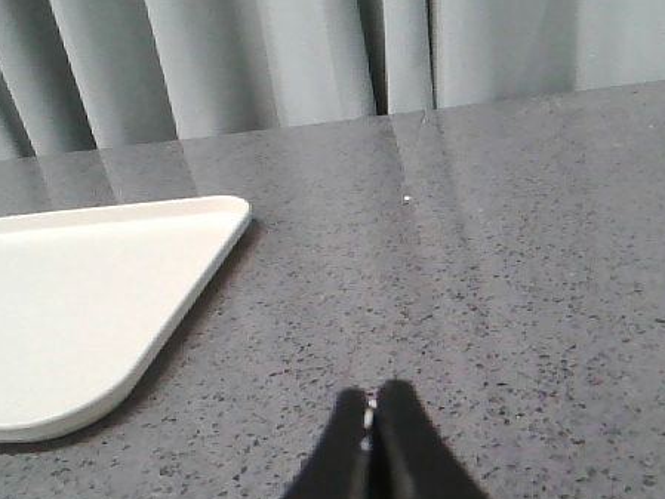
What is the direct line distance between the spot at (501, 305) and the spot at (642, 206) (cm)? Digits only. 11.9
Check which of the spot at (642, 206) and the spot at (585, 52) is farther from the camera. spot at (585, 52)
Could you estimate how far the spot at (381, 285) is from the camera (cm)? Digits only. 35.0
Give the 3D distance separating the spot at (141, 91) and the spot at (582, 249). Report lengths in cm. Digits only. 50.2
